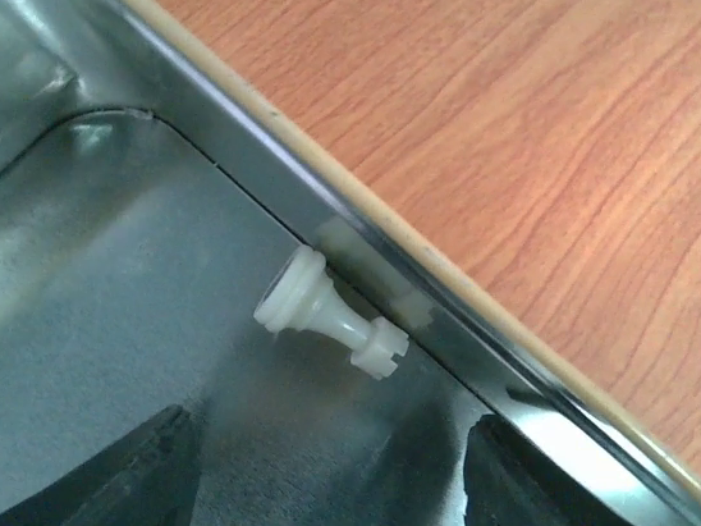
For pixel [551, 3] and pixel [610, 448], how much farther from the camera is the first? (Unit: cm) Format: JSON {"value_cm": 4.7}
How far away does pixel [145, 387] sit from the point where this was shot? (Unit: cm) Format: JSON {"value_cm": 10.0}
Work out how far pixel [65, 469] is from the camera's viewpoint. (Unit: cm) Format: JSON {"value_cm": 9.6}
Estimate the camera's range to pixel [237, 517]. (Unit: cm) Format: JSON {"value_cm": 9.8}
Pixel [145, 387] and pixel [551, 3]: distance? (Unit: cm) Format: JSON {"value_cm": 13.4}
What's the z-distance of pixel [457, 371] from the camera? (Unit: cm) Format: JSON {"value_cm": 10.5}
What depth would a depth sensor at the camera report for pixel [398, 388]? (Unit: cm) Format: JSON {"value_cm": 10.6}
